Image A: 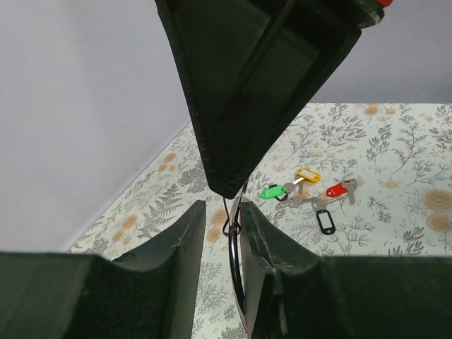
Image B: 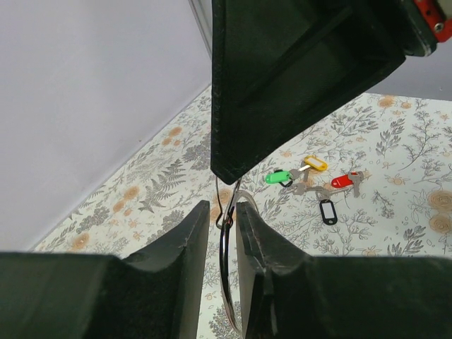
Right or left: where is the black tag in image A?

right

